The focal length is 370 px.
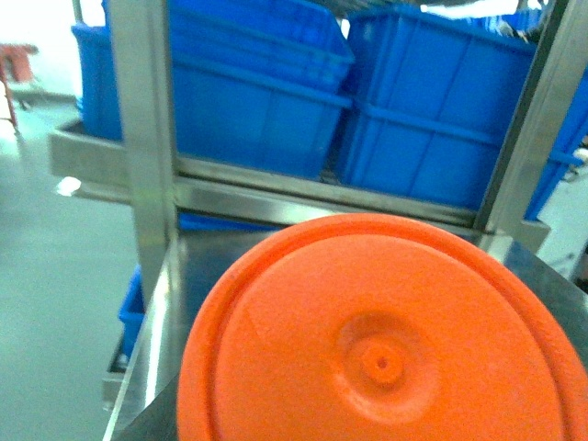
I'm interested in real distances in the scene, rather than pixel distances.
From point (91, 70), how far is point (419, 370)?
0.687 m

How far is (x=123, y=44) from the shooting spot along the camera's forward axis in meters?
0.475

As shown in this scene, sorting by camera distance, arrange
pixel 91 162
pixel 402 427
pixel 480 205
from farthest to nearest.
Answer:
pixel 480 205, pixel 91 162, pixel 402 427

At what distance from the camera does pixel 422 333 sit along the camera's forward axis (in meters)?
0.077

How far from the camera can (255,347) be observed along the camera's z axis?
7.6 centimetres

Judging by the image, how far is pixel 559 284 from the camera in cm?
58.4

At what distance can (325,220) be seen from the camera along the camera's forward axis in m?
0.083

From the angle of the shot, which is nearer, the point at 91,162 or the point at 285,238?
the point at 285,238

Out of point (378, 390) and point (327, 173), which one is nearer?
point (378, 390)

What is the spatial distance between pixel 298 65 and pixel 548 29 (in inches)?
15.70

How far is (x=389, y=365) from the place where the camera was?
0.250 ft

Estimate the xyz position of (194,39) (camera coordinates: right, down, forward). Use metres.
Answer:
(-0.174, -0.314, 0.605)

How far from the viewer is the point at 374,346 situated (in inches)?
3.05

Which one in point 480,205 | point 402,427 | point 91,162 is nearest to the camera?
point 402,427

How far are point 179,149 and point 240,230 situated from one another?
7.96 inches

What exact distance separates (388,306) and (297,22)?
961mm

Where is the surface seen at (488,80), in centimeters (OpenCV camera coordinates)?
(33.3, -26.5, 65.0)

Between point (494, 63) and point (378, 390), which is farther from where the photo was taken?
point (494, 63)

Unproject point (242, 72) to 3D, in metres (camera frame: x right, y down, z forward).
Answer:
(-0.099, -0.268, 0.628)

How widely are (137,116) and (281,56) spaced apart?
27.1cm

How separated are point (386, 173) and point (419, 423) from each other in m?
0.673

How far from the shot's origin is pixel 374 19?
0.655 meters

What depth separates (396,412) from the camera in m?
0.071
